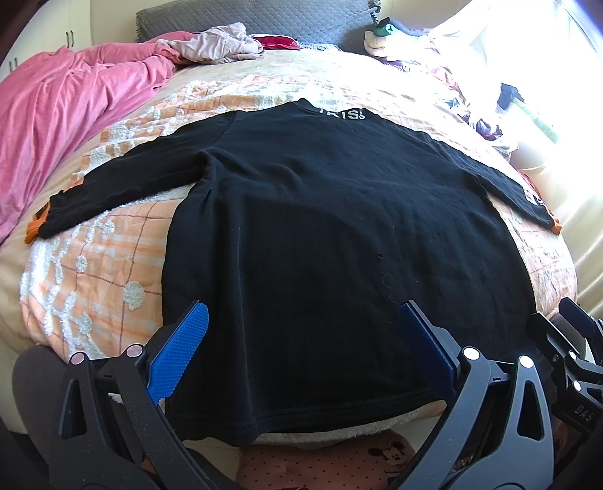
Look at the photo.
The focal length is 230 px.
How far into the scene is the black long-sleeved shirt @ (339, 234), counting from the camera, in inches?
approximately 7.8 inches

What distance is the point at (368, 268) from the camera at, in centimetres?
approximately 18.6 centimetres

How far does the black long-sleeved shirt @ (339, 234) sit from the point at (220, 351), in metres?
approximately 0.135 metres

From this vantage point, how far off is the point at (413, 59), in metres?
approximately 1.158 metres

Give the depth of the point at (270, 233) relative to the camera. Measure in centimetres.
approximately 19.2 centimetres

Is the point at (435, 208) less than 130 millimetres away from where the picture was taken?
nope

